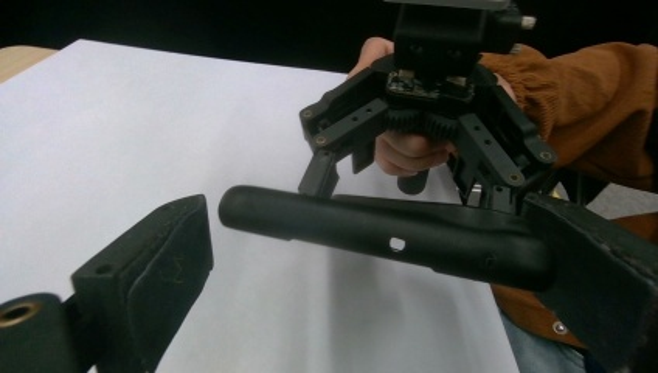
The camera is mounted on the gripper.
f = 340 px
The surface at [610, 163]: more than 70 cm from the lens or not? no
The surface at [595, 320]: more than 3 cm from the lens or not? yes
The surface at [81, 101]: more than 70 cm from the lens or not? no
